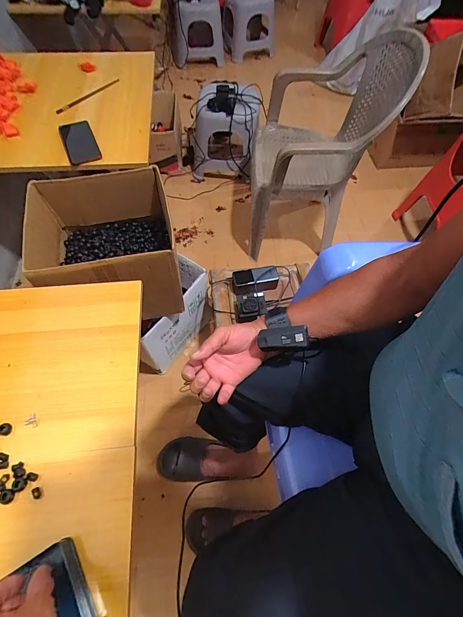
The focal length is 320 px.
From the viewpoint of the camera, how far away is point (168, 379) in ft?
3.388

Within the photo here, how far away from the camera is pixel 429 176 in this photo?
4.068 feet

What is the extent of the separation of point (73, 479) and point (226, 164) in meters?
1.362

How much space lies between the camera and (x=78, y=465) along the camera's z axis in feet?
1.489

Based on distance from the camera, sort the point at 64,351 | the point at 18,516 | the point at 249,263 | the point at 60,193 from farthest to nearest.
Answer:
the point at 249,263 → the point at 60,193 → the point at 64,351 → the point at 18,516

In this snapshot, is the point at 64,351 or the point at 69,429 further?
the point at 64,351

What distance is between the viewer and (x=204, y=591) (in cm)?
38.9

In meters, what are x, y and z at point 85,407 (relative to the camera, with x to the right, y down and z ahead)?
(-0.229, 0.155, 0.494)

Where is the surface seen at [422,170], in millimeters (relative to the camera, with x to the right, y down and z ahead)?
(953, -688, 1575)

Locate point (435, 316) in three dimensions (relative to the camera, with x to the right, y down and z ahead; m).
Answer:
(0.198, 0.008, 0.306)

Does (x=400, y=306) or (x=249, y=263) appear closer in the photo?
(x=400, y=306)

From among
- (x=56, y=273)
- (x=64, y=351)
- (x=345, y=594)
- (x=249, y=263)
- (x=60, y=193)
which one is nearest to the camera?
(x=345, y=594)

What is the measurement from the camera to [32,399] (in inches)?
19.63

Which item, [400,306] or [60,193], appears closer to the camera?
[400,306]

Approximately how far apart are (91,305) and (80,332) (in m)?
0.058

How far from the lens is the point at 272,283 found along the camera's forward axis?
934 mm

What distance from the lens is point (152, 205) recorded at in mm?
850

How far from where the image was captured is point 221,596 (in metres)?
0.382

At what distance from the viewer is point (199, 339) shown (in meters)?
1.102

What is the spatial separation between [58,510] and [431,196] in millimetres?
1479

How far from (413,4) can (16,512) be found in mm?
2432

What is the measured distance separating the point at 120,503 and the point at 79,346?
0.835 ft

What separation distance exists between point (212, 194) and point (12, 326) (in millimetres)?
1115
